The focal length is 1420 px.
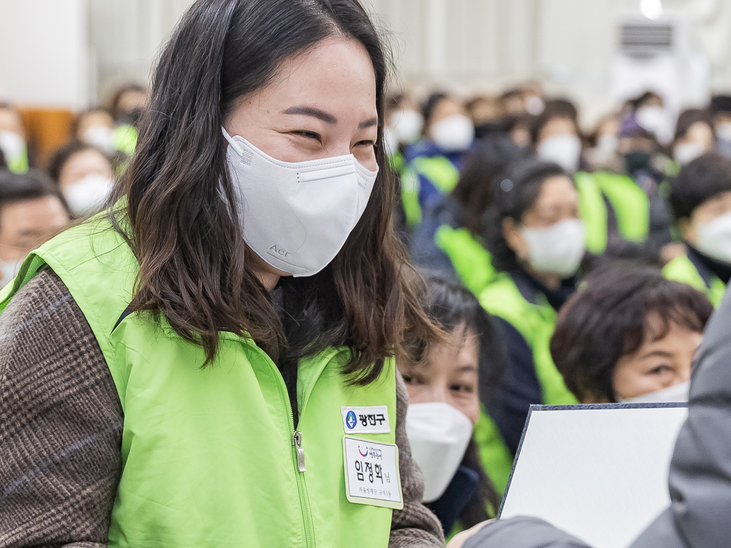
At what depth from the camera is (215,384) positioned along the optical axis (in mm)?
1272

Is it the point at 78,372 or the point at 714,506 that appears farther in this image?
the point at 78,372

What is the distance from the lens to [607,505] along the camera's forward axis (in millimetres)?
1179

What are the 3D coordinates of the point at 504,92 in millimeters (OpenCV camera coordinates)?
(1054, -1370, 10721)

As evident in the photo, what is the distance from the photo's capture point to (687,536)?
2.80 ft

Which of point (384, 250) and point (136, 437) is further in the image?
point (384, 250)

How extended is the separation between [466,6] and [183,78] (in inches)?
474

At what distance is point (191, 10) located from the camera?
1.37m

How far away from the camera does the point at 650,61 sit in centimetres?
1172

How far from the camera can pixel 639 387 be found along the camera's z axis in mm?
2719

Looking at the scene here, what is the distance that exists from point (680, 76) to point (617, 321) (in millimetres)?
9346

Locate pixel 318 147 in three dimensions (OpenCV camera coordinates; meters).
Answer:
(-0.04, -0.12, 1.36)

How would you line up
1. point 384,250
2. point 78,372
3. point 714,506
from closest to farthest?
point 714,506 < point 78,372 < point 384,250

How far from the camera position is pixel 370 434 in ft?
4.55

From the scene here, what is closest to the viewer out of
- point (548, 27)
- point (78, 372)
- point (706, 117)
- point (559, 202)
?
point (78, 372)

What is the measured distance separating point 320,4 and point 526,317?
2355 millimetres

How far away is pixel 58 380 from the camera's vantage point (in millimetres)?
1217

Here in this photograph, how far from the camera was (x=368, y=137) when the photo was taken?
1.41 metres

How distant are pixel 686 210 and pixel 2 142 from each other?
12.5 ft

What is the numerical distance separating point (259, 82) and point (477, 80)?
39.5 ft

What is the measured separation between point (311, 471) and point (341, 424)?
71 millimetres

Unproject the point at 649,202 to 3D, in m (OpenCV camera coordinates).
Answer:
(1.33, -0.34, 6.58)
